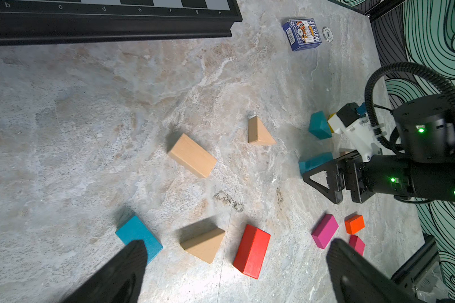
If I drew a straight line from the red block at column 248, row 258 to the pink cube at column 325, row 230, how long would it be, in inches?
Just about 7.2 in.
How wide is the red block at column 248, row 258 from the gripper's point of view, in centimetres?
Just about 3.8 cm.
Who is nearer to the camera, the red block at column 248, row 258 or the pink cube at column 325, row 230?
The red block, I think.
